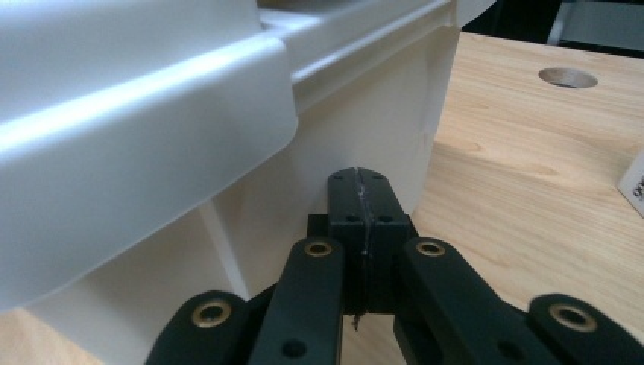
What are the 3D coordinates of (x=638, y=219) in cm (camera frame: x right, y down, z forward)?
(18.1, 2.1, 18.7)

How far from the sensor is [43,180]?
41mm

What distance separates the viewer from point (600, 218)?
18.9 cm

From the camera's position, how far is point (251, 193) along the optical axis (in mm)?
80

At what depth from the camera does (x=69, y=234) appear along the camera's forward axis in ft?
0.148

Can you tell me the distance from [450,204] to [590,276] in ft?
0.245

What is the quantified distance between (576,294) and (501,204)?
0.200 ft

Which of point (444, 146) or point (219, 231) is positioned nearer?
point (219, 231)

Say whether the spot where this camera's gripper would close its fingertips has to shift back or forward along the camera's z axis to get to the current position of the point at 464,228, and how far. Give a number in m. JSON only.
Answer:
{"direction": "forward", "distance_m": 0.075}

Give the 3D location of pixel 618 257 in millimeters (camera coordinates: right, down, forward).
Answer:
(154, 38, 169)

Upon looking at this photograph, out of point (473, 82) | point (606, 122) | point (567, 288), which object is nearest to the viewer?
point (567, 288)

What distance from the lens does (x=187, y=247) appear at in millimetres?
72

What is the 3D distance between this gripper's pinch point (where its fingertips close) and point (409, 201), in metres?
0.091

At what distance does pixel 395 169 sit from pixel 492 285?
7.4 centimetres

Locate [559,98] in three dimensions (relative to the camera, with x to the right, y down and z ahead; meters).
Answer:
(0.216, -0.077, 0.296)

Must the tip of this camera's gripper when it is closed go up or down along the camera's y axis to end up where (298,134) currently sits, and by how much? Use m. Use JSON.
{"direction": "up", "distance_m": 0.021}

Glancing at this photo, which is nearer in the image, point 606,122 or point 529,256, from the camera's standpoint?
point 529,256

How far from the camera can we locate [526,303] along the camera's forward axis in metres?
0.151

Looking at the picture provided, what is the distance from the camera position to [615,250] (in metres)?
0.172

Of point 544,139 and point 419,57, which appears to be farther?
point 544,139

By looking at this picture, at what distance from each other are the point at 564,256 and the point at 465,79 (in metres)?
0.214

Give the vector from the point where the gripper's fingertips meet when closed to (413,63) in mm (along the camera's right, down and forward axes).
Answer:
(28, -56, 18)

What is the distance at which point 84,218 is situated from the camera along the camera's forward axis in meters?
0.046

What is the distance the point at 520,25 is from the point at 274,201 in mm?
1752

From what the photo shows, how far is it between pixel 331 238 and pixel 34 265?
5.6 centimetres

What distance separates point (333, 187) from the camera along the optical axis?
9.7 cm

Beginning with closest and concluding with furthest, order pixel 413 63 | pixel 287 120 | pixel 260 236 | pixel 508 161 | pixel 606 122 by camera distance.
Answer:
1. pixel 287 120
2. pixel 260 236
3. pixel 413 63
4. pixel 508 161
5. pixel 606 122
